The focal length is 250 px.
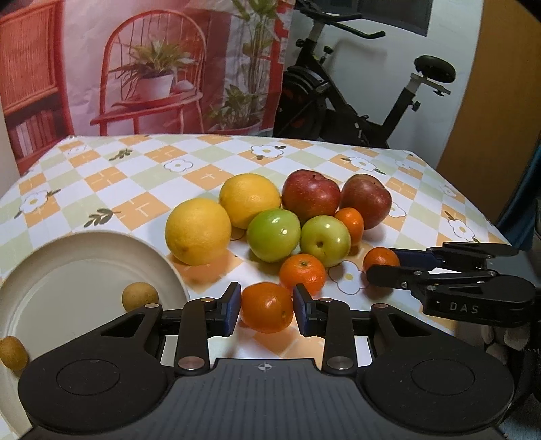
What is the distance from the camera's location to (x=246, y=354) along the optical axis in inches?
6.51

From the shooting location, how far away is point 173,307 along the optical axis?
172 mm

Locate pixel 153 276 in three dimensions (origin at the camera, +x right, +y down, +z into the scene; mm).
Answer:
(-91, 39, 189)

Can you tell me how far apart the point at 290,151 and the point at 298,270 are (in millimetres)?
296

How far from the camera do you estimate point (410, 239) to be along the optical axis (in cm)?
28.8

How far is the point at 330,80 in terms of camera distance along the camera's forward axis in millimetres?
1132

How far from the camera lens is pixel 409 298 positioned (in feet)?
0.711

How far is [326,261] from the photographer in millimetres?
214

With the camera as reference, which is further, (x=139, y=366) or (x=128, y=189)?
(x=128, y=189)

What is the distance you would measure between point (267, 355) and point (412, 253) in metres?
0.162

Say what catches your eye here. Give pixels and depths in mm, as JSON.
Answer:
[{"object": "cream plate", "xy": [84, 264], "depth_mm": 188}, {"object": "mandarin", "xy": [266, 307], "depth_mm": 139}, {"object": "checked tablecloth", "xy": [135, 202], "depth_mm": 278}, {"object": "printed backdrop", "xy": [152, 68], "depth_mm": 663}, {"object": "exercise bike", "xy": [337, 100], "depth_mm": 1150}]

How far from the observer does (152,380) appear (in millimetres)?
50

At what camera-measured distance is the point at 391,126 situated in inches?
40.54

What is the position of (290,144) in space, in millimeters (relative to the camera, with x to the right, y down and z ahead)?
(49, -163, 469)

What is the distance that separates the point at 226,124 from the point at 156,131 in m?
0.364

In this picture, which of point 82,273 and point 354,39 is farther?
point 354,39

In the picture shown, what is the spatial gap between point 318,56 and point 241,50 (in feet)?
1.517

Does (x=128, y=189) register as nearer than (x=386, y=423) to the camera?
No
